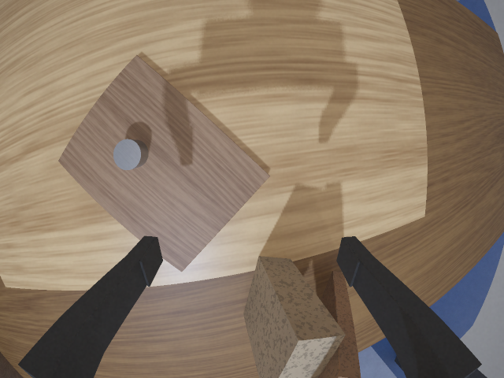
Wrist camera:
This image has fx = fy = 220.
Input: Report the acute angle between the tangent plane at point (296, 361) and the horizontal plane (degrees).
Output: 0
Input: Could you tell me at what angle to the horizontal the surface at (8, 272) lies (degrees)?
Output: 0
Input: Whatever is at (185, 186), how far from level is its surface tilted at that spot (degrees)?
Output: 0
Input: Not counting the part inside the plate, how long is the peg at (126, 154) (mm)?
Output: 21
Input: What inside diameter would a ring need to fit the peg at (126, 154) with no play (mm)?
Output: 24
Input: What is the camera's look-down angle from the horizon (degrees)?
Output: 75
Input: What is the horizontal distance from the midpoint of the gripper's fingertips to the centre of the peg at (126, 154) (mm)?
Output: 98
